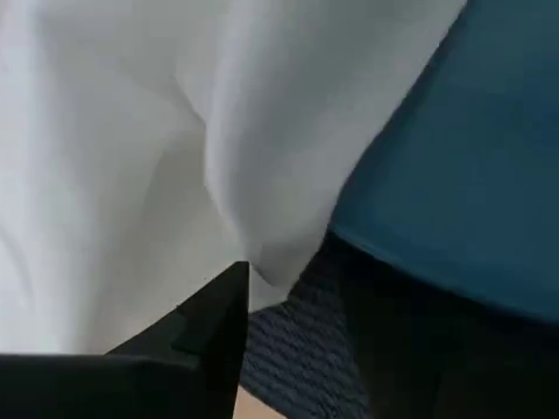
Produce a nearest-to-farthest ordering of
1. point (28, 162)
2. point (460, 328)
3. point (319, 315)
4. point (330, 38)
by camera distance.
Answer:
point (460, 328), point (330, 38), point (319, 315), point (28, 162)

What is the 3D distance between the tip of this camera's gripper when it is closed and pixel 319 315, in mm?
18

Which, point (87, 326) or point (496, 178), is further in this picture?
point (87, 326)

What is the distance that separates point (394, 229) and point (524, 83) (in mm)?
41

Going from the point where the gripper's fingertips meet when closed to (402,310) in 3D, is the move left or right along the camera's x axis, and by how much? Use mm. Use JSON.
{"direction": "right", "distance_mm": 18}

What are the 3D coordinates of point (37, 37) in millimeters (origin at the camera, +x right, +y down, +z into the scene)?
(-84, -59, 126)

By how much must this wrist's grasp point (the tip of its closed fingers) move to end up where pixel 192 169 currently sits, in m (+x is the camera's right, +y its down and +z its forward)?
(-0.034, -0.033, 0.014)

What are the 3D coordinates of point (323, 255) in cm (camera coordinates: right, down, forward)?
(1.3, 1.4, 11.5)

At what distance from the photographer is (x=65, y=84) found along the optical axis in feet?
0.425

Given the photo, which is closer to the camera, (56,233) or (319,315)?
(319,315)

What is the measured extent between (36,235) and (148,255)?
0.052m

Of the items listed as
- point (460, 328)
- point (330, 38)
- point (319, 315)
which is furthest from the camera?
point (319, 315)

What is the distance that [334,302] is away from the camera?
11.6cm

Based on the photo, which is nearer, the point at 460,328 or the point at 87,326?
the point at 460,328

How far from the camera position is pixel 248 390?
140 mm

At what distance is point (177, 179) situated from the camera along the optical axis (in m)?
0.126

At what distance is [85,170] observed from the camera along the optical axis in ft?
0.440

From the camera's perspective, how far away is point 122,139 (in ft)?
0.421

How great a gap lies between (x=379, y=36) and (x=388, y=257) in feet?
0.174

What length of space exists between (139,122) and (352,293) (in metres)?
0.088

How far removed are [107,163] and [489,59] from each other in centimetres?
11.8

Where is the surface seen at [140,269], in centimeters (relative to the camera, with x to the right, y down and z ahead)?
(-5.2, 2.2, 13.8)

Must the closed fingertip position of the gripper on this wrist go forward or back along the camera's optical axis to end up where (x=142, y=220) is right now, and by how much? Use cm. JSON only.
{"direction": "forward", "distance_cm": 2.3}

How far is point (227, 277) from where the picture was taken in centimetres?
9.0

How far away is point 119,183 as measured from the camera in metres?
0.131

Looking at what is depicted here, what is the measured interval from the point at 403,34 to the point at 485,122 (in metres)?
0.026

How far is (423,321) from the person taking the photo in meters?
0.069
